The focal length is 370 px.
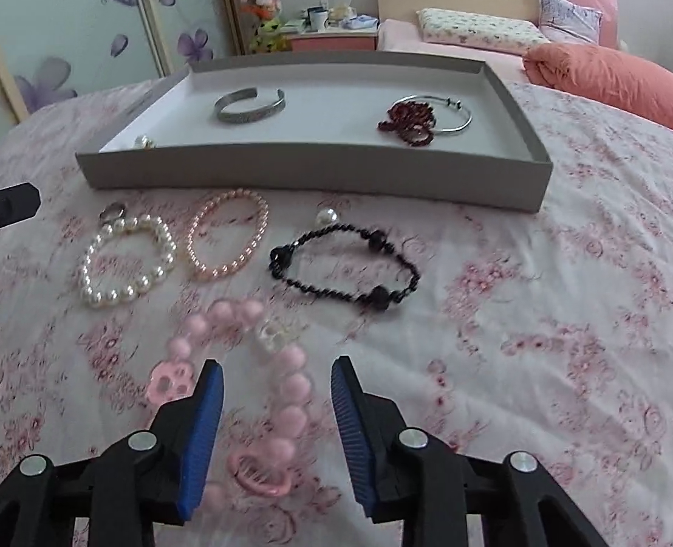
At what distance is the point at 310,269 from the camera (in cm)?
18.2

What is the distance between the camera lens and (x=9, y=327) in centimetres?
15.9

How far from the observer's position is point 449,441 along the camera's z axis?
124mm

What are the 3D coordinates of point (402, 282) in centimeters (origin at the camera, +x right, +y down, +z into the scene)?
(3.1, 0.4, 17.4)

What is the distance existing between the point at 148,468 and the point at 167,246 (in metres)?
0.15

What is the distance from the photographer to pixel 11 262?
197 mm

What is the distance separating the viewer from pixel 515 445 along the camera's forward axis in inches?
4.72

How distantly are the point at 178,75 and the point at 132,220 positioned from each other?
0.767 feet

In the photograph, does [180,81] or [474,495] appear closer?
[474,495]

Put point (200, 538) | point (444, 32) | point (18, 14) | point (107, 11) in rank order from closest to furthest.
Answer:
point (200, 538)
point (18, 14)
point (107, 11)
point (444, 32)

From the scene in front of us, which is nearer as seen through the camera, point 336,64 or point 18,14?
point 336,64

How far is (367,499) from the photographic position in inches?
2.70

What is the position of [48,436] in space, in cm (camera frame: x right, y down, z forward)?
(-12.5, 7.5, 11.9)

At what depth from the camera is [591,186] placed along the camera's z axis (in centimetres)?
22.6

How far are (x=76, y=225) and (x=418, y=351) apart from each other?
23.8 cm

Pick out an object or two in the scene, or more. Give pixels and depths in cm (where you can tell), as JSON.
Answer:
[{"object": "silver cuff", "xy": [250, 106], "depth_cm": 31.7}, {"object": "flower-print bed cover", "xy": [583, 336], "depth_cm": 14.8}, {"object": "black bead bracelet", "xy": [346, 267]}, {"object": "grey tray", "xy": [316, 169], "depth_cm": 20.8}, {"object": "chunky pink bead bracelet", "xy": [280, 398]}, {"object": "thin pink pearl bracelet", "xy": [228, 243]}]

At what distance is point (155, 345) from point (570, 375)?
187mm

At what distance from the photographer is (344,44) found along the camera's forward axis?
165.6cm
